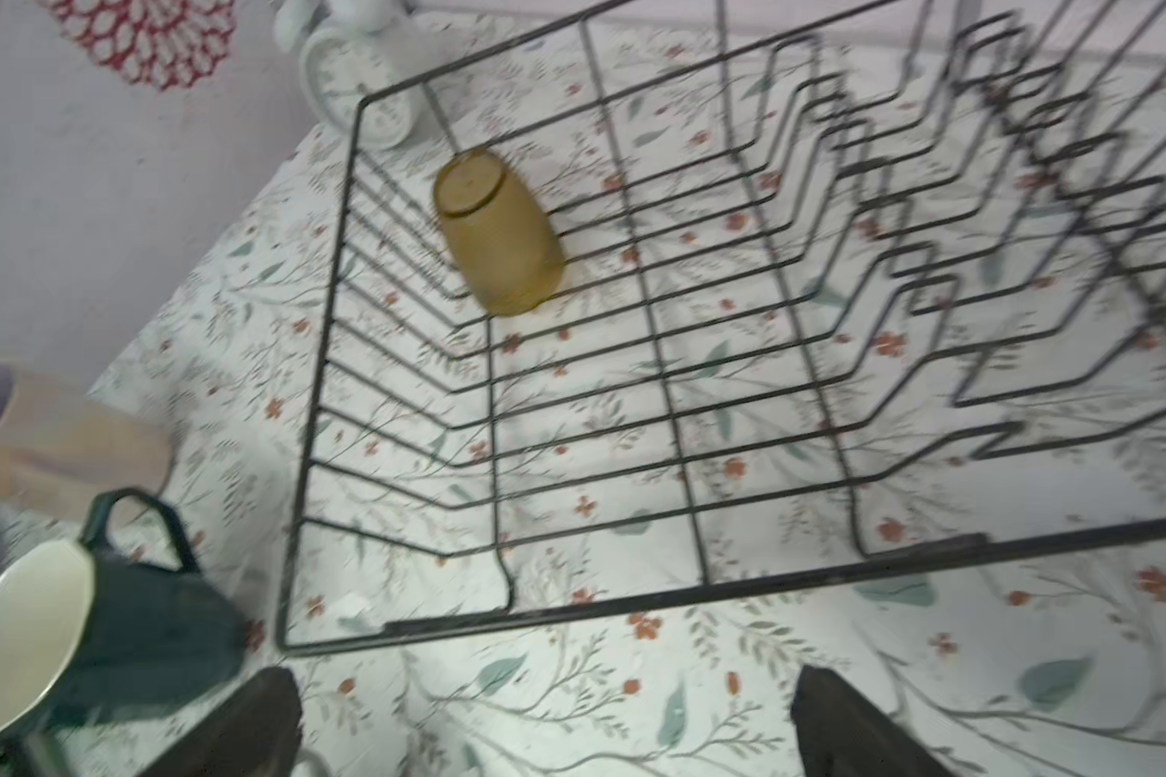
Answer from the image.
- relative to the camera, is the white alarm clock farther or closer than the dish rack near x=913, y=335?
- farther
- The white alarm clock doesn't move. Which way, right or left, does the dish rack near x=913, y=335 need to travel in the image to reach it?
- left
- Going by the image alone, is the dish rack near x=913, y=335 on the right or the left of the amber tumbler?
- right
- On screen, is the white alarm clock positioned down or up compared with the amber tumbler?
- up
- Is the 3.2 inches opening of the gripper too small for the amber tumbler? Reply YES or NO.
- NO
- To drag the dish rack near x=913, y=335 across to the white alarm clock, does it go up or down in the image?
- up
